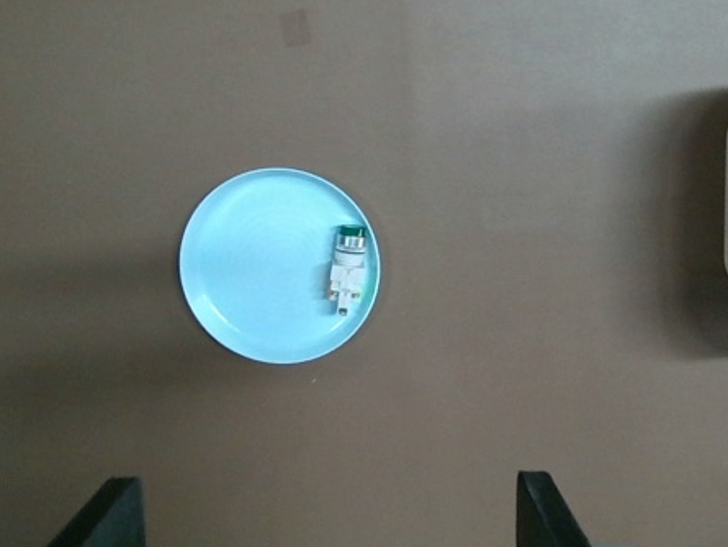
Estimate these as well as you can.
Prompt: Can you tell how far the small white-and-green component at pixel (344, 269) is from the camera, in cm? Number only.
Response: 56.9

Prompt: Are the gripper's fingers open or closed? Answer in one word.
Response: Open

Prompt: How far from the camera would you say the light blue plate at pixel (244, 274) is, in cm? Number only.
Response: 60.1

Prompt: Of the spot at (25, 505) and the spot at (365, 100), which one is farther from the camera?
Response: spot at (25, 505)

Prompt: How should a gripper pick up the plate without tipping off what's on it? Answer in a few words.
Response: Grip the rim and keep it level.

Prompt: What's the straight distance from the small white-and-green component at pixel (344, 269) over to the light blue plate at pixel (244, 274), in cm? Number only.
Response: 10.1

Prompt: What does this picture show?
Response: A round light blue plate with a small white and green component on it sits on a plain brown surface, with two dark gripper fingers at the bottom edge.

